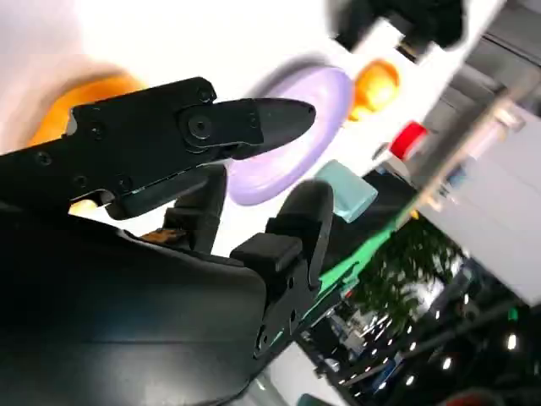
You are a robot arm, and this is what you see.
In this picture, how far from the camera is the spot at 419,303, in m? 4.1
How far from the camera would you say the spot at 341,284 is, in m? 1.4
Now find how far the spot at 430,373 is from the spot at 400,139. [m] 4.9
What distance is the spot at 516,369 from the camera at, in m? 3.8
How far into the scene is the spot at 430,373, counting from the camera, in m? 4.6
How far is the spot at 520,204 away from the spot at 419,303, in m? 2.5
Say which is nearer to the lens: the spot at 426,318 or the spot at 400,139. spot at 400,139
